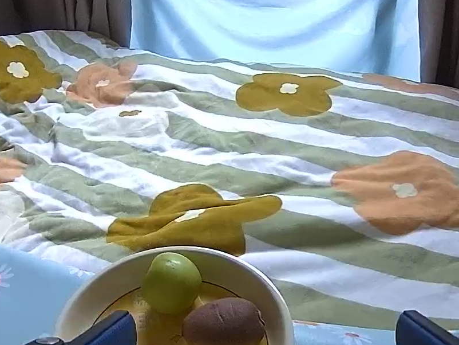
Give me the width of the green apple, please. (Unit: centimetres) 4.7 centimetres
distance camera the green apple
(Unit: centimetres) 34.9 centimetres
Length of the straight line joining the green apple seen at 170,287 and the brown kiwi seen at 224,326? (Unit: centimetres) 6.0 centimetres
